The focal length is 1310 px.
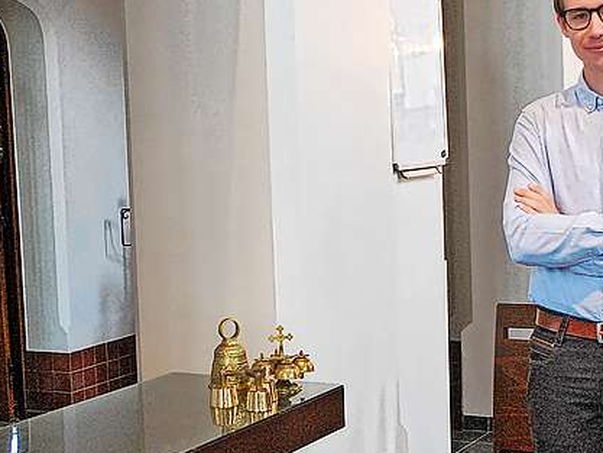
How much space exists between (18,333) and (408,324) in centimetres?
359

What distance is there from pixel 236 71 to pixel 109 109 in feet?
13.0

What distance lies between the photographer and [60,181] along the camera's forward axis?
7.28m

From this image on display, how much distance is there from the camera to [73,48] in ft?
23.8

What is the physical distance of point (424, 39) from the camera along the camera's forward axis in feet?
15.0

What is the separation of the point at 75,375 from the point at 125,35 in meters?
3.78

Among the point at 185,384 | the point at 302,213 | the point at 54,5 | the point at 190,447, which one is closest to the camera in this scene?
the point at 190,447

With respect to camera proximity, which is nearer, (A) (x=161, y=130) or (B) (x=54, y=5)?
(A) (x=161, y=130)

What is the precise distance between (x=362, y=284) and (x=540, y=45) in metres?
2.41

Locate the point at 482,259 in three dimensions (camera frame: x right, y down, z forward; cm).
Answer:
(89, 16, 646)

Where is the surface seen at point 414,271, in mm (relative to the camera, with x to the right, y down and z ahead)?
(387, 154, 4519)

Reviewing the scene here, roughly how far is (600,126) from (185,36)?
136 centimetres

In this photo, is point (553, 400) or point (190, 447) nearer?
point (190, 447)

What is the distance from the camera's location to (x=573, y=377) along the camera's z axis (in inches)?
115

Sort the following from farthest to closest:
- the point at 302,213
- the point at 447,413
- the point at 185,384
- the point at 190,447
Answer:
the point at 447,413 > the point at 302,213 > the point at 185,384 > the point at 190,447

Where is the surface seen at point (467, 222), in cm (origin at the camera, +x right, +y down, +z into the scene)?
(83, -2, 655)

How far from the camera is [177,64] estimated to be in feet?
12.6

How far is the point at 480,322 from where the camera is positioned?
652 centimetres

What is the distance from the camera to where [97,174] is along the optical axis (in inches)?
296

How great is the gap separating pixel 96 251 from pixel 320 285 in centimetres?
390

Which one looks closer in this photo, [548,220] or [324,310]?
[548,220]

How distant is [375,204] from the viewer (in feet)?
13.6

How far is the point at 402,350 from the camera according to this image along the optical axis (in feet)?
14.5
